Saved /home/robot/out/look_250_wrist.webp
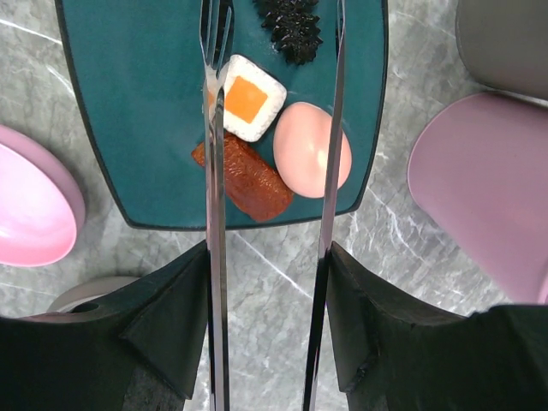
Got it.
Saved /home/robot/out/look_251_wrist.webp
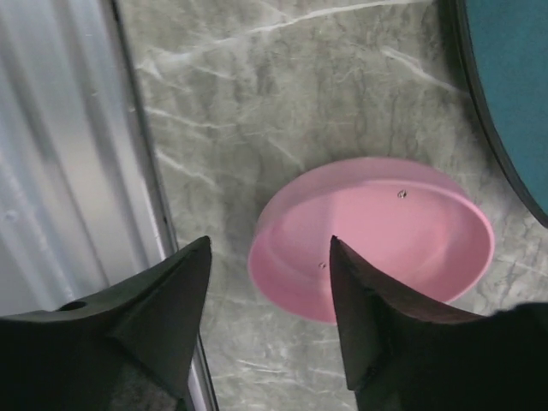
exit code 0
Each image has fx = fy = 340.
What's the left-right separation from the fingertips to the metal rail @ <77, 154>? Roughly 0.093 metres to the left.
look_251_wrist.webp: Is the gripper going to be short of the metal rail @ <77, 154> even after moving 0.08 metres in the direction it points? No.
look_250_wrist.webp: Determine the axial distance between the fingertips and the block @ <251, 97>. 0.091 metres more.
